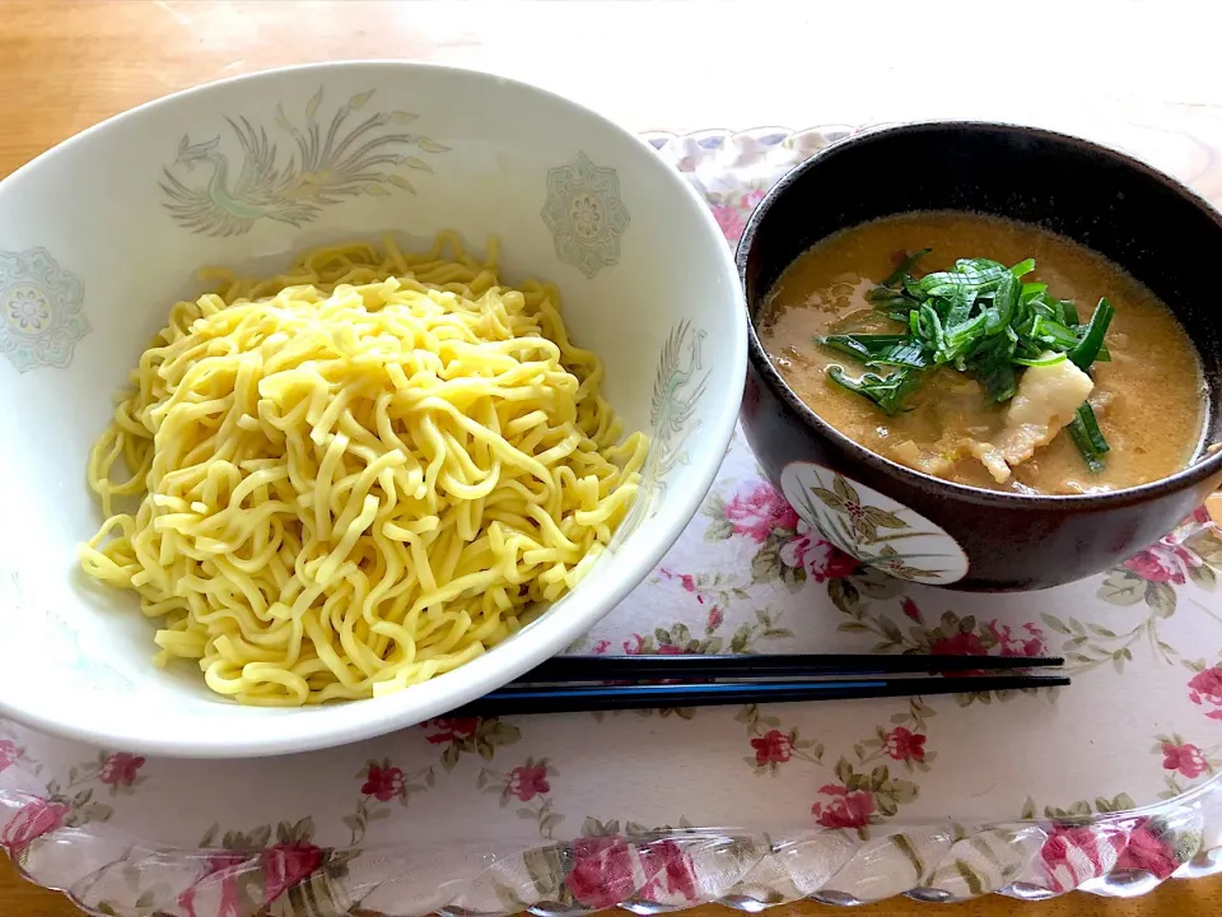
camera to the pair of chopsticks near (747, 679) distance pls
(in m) Around 0.363 metres
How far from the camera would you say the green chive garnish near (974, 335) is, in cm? Around 36.3 centimetres
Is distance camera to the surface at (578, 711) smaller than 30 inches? Yep
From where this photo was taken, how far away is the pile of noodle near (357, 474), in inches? Around 14.0 inches
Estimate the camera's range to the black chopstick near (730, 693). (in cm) Around 35.6 centimetres
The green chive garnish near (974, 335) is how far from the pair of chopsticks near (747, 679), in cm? Around 11.5 centimetres
